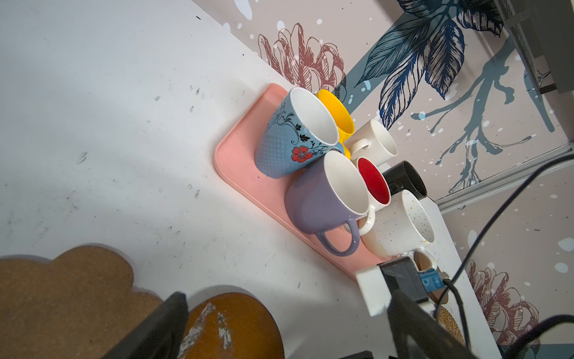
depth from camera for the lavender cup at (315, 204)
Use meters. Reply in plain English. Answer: The lavender cup at (315, 204) has a depth from the camera of 0.26 meters.
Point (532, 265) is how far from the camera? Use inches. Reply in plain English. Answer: In camera coordinates, point (532, 265) has a depth of 24 inches.
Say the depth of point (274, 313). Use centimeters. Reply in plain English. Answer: The camera is separated from point (274, 313) by 23 centimeters.
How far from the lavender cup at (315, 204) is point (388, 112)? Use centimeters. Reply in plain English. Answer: The lavender cup at (315, 204) lies at a distance from point (388, 112) of about 48 centimeters.
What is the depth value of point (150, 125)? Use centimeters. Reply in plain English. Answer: From where the picture was taken, point (150, 125) is about 24 centimeters away.
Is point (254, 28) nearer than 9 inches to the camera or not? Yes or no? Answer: no
